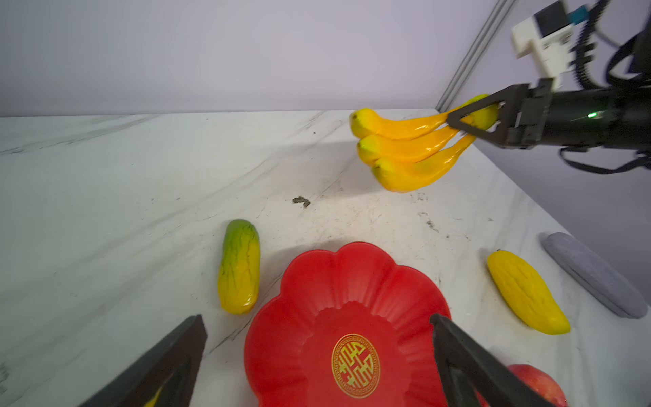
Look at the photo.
Q: Check the wrist cam and decide if the hand goes up or down to aim at the red fruit bowl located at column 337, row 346.
A: down
Q: State the up/down offset of the red apple from the gripper's pointing line in the gripper frame. I need it in metres. Digits only. Count up as positive.
A: -0.194
Q: Along the approach axis only, how far from the fingertips to the red apple, in metres? Digits only.
A: 0.082
Q: Distance from the end of the fingers to the yellow ridged fruit located at column 518, row 280, please. I need it in metres. Digits only.
A: 0.401
Q: In order to align with the red apple, should the arm translate left or right?
A: right
Q: What advance is still needed to bring the fingertips level with the red fruit bowl, in metres? Digits only.
A: 0.111
Q: The red fruit bowl, relative to the gripper: left side or right side?
A: right
